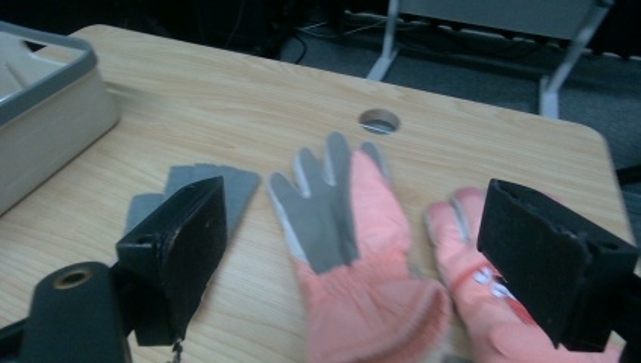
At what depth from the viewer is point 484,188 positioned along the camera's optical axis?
328 mm

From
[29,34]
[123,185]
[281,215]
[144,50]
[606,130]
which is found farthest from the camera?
[606,130]

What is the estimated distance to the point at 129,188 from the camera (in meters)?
0.33

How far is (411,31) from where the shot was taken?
73.80 inches

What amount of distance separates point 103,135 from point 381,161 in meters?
0.32

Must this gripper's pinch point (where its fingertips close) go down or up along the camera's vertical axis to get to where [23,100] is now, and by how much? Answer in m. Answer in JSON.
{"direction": "up", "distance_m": 0.078}

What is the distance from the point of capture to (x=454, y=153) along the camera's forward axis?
1.188ft

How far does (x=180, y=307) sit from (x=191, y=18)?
60.08 inches

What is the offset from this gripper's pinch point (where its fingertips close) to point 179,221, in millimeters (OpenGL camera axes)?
(-39, -2, 43)

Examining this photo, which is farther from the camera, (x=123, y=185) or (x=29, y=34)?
(x=29, y=34)

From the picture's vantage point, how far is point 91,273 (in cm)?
6.1

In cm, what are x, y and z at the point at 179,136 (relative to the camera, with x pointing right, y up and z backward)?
(-16.3, 5.1, -38.1)

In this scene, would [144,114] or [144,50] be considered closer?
[144,114]

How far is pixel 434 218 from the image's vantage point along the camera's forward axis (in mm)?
281

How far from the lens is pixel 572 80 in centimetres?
153.0

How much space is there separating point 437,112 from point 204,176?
0.29m

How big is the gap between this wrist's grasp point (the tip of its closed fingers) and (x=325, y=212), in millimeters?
151

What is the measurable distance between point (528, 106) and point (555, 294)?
5.327 feet

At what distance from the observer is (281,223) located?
270 millimetres

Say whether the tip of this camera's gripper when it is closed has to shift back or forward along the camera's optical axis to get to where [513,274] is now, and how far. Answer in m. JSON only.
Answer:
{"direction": "back", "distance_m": 0.031}

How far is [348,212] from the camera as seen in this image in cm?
25.6

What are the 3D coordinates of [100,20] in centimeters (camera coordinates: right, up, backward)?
(-88.9, 65.1, -132.1)

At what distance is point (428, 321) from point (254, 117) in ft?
0.98

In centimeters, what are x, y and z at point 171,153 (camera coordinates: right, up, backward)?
(-16.4, 3.1, -36.3)

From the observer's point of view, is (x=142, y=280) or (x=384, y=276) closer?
(x=142, y=280)

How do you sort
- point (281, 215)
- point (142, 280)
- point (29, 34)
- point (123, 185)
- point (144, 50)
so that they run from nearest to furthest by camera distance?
point (142, 280)
point (281, 215)
point (123, 185)
point (29, 34)
point (144, 50)

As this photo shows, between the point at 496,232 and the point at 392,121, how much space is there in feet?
1.07
